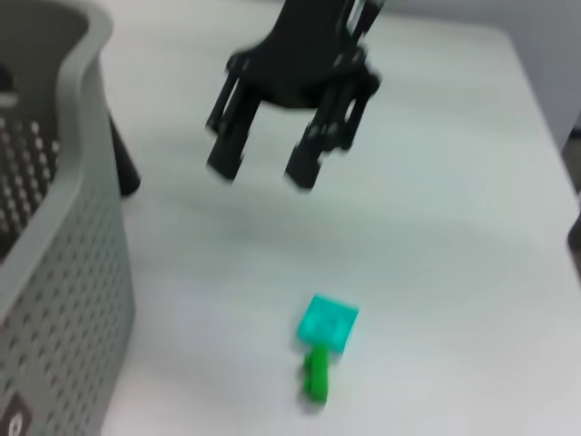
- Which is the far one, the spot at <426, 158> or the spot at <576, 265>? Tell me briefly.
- The spot at <426, 158>, by depth.
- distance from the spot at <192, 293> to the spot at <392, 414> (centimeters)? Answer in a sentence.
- That's roughly 14.9cm.
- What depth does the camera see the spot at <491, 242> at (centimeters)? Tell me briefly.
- About 43.2cm from the camera.
